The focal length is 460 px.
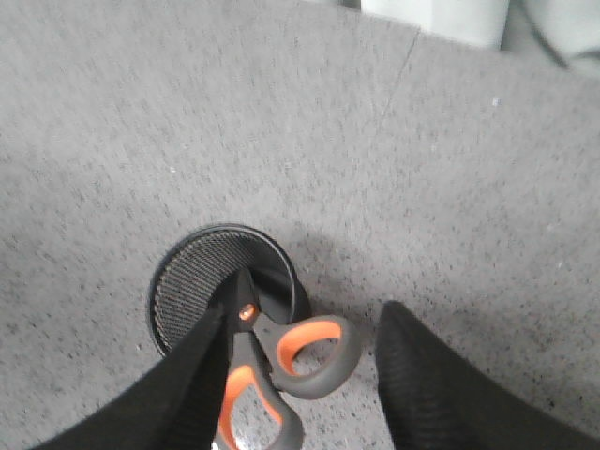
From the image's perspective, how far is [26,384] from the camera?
357 mm

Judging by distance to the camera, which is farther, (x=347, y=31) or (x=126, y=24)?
(x=126, y=24)

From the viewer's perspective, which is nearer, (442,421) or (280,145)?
(442,421)

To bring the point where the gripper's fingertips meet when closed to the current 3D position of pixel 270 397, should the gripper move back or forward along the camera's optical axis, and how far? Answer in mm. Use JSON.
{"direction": "forward", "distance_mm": 76}

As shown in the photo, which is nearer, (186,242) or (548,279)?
(186,242)

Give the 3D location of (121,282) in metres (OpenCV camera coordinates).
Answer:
(-0.148, 0.055, 0.374)

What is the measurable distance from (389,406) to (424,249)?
0.849 ft

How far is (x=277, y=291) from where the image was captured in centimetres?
34.5

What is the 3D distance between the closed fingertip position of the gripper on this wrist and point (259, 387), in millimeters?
96

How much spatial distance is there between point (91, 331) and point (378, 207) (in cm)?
24.7

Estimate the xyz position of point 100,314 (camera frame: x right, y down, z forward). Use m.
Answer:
(-0.161, 0.079, 0.368)

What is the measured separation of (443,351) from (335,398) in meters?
0.260

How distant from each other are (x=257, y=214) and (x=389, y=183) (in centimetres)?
11.1

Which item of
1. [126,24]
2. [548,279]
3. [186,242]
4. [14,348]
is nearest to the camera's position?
[186,242]

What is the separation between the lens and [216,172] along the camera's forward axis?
1.303 ft

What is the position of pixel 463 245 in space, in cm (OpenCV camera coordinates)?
(12.2, 2.3, 35.0)

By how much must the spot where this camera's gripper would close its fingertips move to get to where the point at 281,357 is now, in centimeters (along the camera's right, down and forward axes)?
(-1.1, 3.3, 9.3)

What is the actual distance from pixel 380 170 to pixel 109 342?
255 mm

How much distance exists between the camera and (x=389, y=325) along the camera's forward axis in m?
0.100

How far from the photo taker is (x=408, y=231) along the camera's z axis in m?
0.359

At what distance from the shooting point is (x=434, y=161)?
37.5cm

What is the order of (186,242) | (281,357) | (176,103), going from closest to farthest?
(281,357) → (186,242) → (176,103)

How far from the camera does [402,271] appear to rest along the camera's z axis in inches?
13.76

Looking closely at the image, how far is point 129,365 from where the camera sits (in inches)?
13.84

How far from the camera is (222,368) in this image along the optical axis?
0.333 feet

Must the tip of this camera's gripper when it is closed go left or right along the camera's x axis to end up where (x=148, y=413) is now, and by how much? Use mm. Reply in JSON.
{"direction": "left", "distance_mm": 24}
